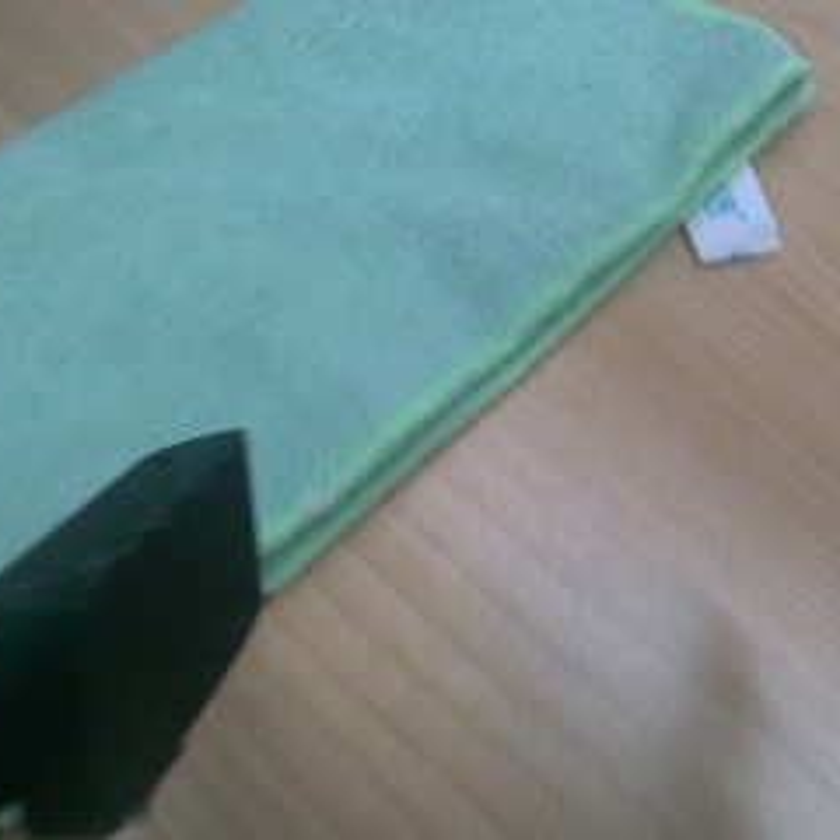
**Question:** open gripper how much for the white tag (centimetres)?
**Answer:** 2.1

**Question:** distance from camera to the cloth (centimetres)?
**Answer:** 17.0

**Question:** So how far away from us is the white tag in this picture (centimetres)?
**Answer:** 17.8

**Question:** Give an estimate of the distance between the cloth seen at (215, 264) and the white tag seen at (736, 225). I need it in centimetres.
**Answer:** 12.0

